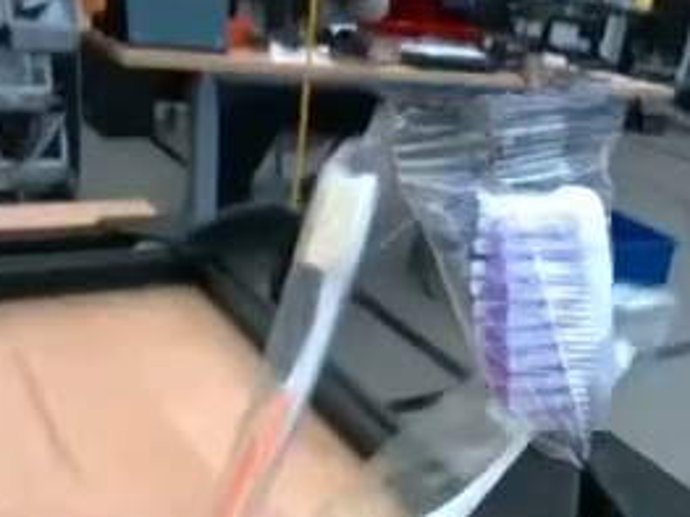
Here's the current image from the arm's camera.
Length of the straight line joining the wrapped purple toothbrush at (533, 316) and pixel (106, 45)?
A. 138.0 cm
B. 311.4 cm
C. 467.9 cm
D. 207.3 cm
D. 207.3 cm
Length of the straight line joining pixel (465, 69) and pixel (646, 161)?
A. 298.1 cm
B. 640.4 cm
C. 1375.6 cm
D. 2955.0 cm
A. 298.1 cm
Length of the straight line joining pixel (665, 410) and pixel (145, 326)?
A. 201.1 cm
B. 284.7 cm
A. 201.1 cm
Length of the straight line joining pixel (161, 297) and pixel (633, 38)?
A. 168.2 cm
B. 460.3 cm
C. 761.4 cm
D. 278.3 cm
B. 460.3 cm
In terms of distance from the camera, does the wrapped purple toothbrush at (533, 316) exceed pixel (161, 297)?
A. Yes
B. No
B. No
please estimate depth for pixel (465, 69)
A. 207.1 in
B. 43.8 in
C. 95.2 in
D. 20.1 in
C. 95.2 in
